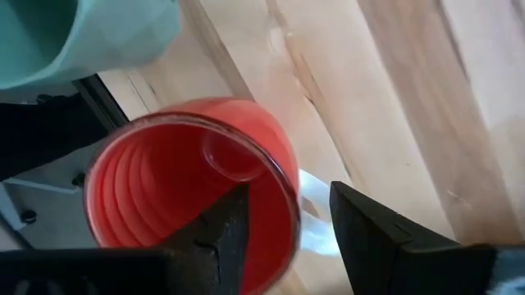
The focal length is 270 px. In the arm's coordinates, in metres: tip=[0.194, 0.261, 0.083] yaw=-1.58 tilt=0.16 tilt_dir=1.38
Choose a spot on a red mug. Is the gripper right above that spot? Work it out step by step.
Red mug: at (150, 152)
Spot straight below the gripper: (293, 193)
Offset right in the picture ≈ -0.070 m
Offset up in the picture ≈ 0.010 m
Picture right, in the arm's axes = (cos(yaw), sin(yaw)) = (cos(-1.58), sin(-1.58)) = (-0.009, -1.000)
Picture up, in the arm's axes = (-sin(yaw), cos(yaw)) = (1.000, -0.009)
Move = offset right · picture right + offset up · picture up = -0.070 · (-0.009, -1.000) + 0.010 · (1.000, -0.009) = (0.011, 0.070) m
Goal = tip + move = (0.194, 0.261) + (0.011, 0.070) = (0.205, 0.331) m
Distance to move = √(0.011² + 0.070²) = 0.071 m
Lined up (within 0.02 m)? 0.071 ≥ 0.02, so no
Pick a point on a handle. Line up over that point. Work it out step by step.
Handle: at (317, 233)
Spot straight below the gripper: (293, 193)
Offset right in the picture ≈ 0.011 m
Offset up in the picture ≈ -0.025 m
Picture right, in the arm's axes = (cos(yaw), sin(yaw)) = (cos(-1.58), sin(-1.58)) = (-0.009, -1.000)
Picture up, in the arm's axes = (-sin(yaw), cos(yaw)) = (1.000, -0.009)
Move = offset right · picture right + offset up · picture up = 0.011 · (-0.009, -1.000) + (-0.025) · (1.000, -0.009) = (-0.025, -0.011) m
Goal = tip + move = (0.194, 0.261) + (-0.025, -0.011) = (0.169, 0.250) m
Distance to move = √((-0.025)² + (-0.011)²) = 0.027 m
Lined up to begin with (within 0.02 m)? 0.027 ≥ 0.02, so no
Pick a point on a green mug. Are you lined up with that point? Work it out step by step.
Green mug: at (70, 39)
Spot straight below the gripper: (293, 193)
Offset right in the picture ≈ -0.080 m
Offset up in the picture ≈ 0.059 m
Picture right, in the arm's axes = (cos(yaw), sin(yaw)) = (cos(-1.58), sin(-1.58)) = (-0.009, -1.000)
Picture up, in the arm's axes = (-sin(yaw), cos(yaw)) = (1.000, -0.009)
Move = offset right · picture right + offset up · picture up = -0.080 · (-0.009, -1.000) + 0.059 · (1.000, -0.009) = (0.060, 0.079) m
Goal = tip + move = (0.194, 0.261) + (0.060, 0.079) = (0.254, 0.340) m
Distance to move = √(0.060² + 0.079²) = 0.099 m
Lined up (within 0.02 m)? 0.099 ≥ 0.02, so no
